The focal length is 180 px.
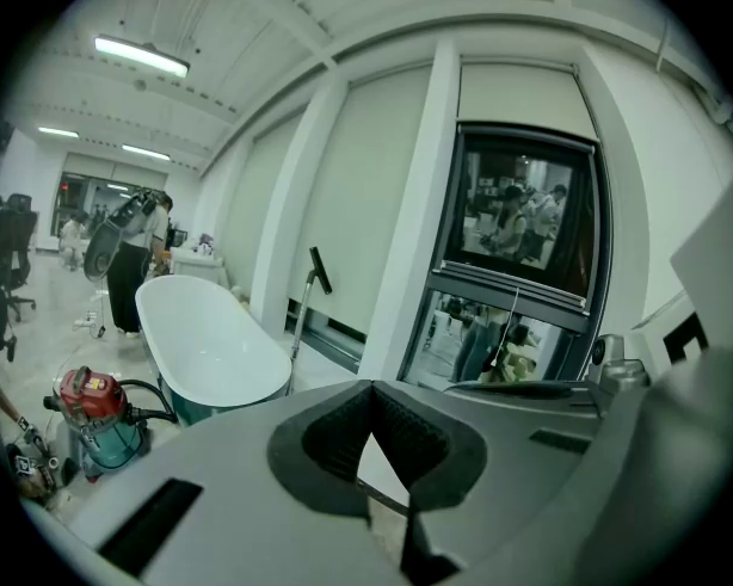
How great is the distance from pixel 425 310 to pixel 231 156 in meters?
3.568

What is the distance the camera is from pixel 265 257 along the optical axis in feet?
3.595

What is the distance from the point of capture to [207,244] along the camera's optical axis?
172.8 centimetres

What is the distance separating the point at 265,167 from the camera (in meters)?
1.659

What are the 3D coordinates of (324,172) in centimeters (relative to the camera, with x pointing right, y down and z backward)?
(-29.6, -84.0, -110.0)

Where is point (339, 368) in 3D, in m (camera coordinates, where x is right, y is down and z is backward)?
(-0.161, 0.450, -1.025)

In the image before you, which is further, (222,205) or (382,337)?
(222,205)

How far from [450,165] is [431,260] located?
0.516 m

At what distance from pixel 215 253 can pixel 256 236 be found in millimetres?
613

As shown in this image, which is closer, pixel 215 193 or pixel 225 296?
pixel 225 296

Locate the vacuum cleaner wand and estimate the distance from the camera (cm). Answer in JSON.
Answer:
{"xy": [303, 314], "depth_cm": 88.7}

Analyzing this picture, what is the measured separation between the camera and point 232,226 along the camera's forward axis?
1989mm

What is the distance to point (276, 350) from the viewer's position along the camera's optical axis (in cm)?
88.0

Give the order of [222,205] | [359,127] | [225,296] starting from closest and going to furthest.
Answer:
[359,127] < [225,296] < [222,205]

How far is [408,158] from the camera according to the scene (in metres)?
0.798

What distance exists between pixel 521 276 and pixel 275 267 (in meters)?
1.354

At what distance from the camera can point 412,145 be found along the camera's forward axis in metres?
0.788

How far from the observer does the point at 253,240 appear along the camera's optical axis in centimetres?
162.1
